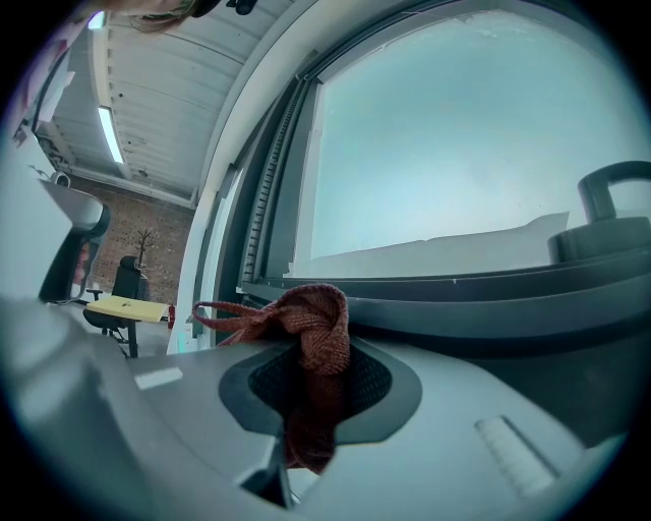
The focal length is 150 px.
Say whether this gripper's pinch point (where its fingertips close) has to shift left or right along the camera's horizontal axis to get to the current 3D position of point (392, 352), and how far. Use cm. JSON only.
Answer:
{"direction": "right", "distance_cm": 4.2}

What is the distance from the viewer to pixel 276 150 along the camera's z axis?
293 mm

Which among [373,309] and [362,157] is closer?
[373,309]

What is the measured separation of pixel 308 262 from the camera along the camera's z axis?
0.257 m

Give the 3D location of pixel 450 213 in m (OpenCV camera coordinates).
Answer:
(0.122, -0.040, 0.121)

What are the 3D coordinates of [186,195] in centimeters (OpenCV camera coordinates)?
(-303.7, -129.9, 260.6)

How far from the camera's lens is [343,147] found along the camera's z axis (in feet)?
0.846

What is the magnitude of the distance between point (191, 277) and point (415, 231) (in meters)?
3.032

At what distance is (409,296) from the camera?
0.265ft

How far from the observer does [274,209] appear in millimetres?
276

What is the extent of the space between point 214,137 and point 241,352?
236.1 centimetres

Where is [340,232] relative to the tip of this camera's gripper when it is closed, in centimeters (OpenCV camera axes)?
(3.1, -8.5, 11.4)

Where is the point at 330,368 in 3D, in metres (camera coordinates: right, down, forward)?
(0.003, 0.062, 0.072)

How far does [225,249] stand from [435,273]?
1.005 feet

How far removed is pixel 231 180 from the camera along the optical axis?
5.721 feet

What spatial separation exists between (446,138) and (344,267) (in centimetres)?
20.8

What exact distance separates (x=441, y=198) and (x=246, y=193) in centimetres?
31.9

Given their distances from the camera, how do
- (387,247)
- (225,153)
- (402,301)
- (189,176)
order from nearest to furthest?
1. (402,301)
2. (387,247)
3. (225,153)
4. (189,176)

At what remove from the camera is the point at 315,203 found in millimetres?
278

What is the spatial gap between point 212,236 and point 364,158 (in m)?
1.935

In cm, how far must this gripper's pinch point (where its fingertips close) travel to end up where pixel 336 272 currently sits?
11.0

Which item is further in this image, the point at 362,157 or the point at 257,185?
the point at 257,185

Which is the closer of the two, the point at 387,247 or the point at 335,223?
the point at 387,247

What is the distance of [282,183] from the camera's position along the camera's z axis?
28.6cm

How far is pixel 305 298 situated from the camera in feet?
0.283

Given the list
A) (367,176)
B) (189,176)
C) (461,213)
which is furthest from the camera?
(189,176)

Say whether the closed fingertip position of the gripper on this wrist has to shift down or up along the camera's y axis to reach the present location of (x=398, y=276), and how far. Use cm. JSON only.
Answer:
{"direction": "up", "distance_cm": 3.1}
